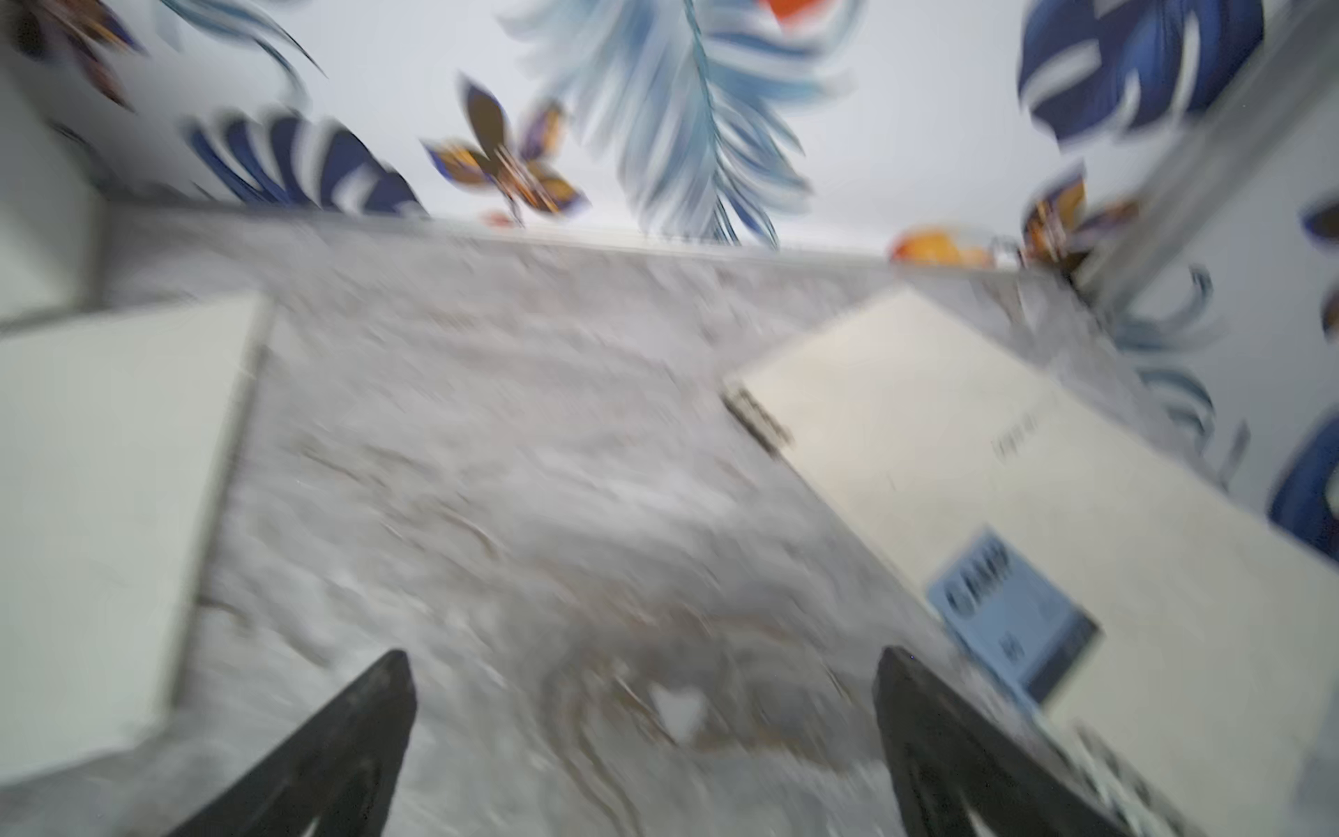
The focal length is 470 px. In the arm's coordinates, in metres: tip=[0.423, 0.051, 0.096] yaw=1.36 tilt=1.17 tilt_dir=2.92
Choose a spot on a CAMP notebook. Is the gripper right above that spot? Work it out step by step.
CAMP notebook: at (1016, 472)
Spot straight below the gripper: (641, 752)
Offset right in the picture ≈ 0.206 m
Offset up in the picture ≈ 0.124 m
Picture right, in the arm's axes = (cos(yaw), sin(yaw)) = (cos(1.36), sin(1.36)) = (0.209, 0.978)
Picture up, in the arm's axes = (-sin(yaw), cos(yaw)) = (-0.978, 0.209)
Move = offset right × picture right + offset up × picture up = 0.206 × (0.209, 0.978) + 0.124 × (-0.978, 0.209) = (-0.078, 0.227) m
New position = tip + move = (0.423, 0.051) + (-0.078, 0.227) = (0.345, 0.278) m
Length of the move = √((-0.078)² + 0.227²) = 0.240 m
Lined up (within 0.02 m)? 0.240 ≥ 0.02, so no
